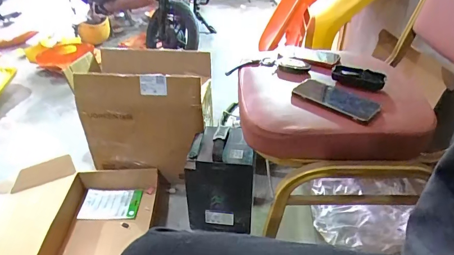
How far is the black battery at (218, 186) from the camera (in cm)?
98.8
